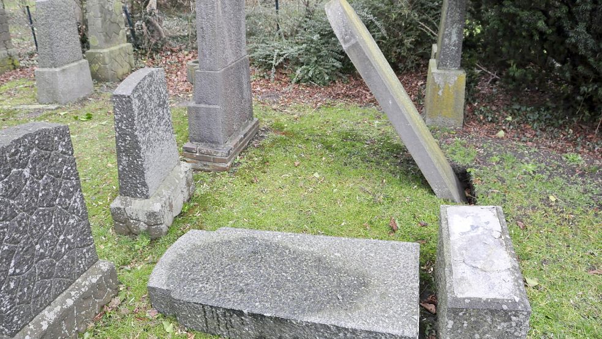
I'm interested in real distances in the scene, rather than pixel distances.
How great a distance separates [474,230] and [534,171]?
228cm

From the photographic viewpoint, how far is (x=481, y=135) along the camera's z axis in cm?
590

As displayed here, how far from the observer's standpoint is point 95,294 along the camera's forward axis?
302 centimetres

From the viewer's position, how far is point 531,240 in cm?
377

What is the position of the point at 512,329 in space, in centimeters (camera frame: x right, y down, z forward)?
(118, 90, 244)

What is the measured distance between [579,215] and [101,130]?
20.0ft

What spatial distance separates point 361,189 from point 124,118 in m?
2.51

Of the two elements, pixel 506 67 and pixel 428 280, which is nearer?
pixel 428 280

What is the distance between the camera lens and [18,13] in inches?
543

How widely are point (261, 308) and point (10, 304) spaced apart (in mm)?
1393

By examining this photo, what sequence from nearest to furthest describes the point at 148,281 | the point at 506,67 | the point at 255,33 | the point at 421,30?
the point at 148,281 < the point at 506,67 < the point at 421,30 < the point at 255,33

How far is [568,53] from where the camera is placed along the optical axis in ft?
18.0

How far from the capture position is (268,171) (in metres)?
5.18

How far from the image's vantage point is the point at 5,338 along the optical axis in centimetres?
241

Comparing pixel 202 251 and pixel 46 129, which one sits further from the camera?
pixel 202 251

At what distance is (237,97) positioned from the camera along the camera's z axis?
541 centimetres

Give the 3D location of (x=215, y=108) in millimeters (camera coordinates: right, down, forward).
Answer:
(-972, -687, 4938)

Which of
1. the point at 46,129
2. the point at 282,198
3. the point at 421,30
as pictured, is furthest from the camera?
the point at 421,30

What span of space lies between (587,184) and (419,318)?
9.09 ft

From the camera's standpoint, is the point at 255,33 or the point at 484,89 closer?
the point at 484,89

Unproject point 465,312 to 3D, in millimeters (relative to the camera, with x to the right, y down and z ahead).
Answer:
(925, 805, 2445)

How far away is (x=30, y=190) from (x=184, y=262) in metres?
1.12

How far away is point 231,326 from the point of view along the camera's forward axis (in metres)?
2.84
